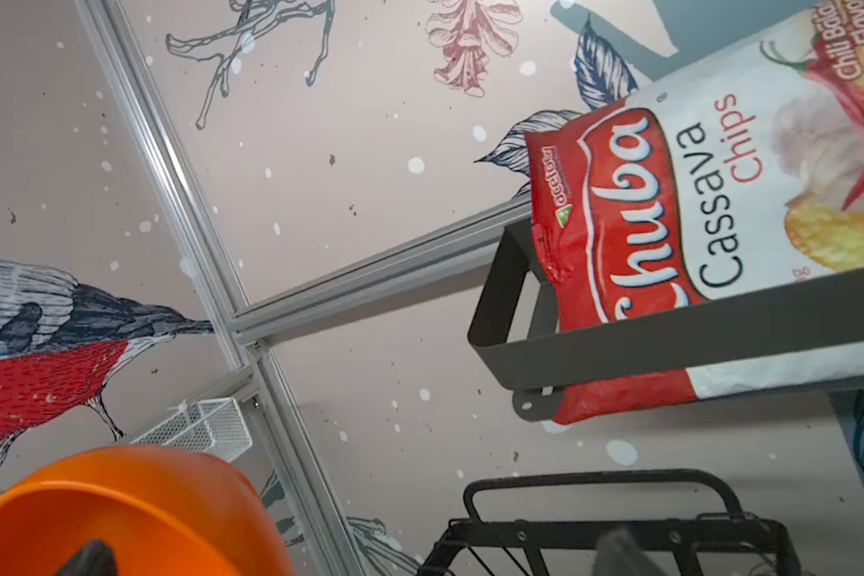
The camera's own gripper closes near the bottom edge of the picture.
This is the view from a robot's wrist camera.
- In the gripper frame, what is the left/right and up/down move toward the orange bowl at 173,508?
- 49mm to the left, 43mm down
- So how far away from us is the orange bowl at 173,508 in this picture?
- 155mm
